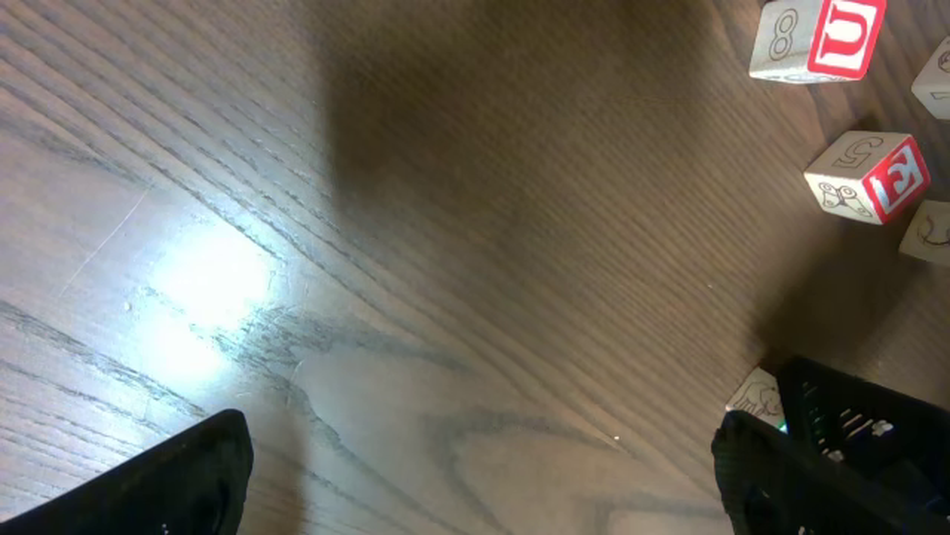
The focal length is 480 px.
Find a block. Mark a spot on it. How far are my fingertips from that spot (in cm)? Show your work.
Where the fingertips would meet: at (473, 439), depth ~ 9.5 cm
Block: at (869, 177), depth ~ 21.1 cm
Ahead = object depth - fingertip depth = 21.1 - 9.5 = 11.6 cm
Right of the fingertips ~ 17.4 cm
Down from the fingertips ~ -7.4 cm
Straight-line distance = sqrt(ahead**2 + right**2 + down**2) = sqrt(11.6**2 + 17.4**2 + (-7.4)**2) = 22.2 cm
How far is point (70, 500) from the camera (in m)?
0.06
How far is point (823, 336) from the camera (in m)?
0.28
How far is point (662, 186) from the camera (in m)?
0.22
